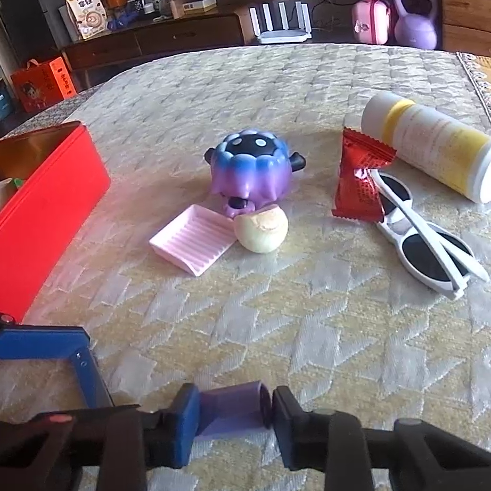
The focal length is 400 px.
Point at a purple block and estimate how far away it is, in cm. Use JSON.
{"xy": [235, 410], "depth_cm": 13.6}
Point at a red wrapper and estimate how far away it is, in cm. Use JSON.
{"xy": [356, 198], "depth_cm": 21.5}
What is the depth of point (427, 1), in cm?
102.6
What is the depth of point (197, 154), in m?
0.319
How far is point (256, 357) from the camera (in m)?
0.188
